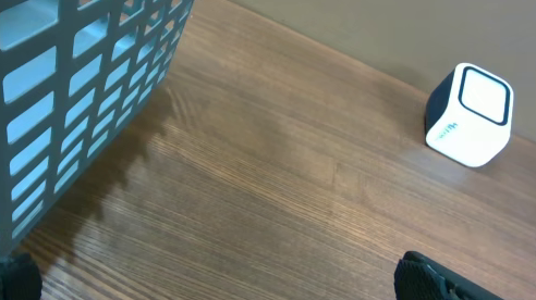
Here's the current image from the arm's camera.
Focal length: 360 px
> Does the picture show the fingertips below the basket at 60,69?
Yes.
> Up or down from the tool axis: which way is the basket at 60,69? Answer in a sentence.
In the end effector's frame, pointing straight at the basket at 60,69 requires the gripper to move up.
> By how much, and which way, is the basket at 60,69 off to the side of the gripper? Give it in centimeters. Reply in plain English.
6 centimetres to the left to line up with the basket at 60,69.
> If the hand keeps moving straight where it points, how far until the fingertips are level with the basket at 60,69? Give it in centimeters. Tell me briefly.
The basket at 60,69: 7 centimetres.
